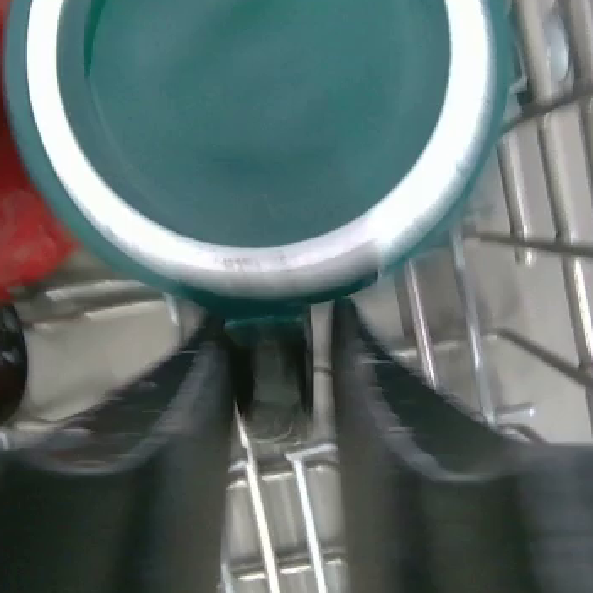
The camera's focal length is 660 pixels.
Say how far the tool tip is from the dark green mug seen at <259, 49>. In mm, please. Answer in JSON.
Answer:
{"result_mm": 67}
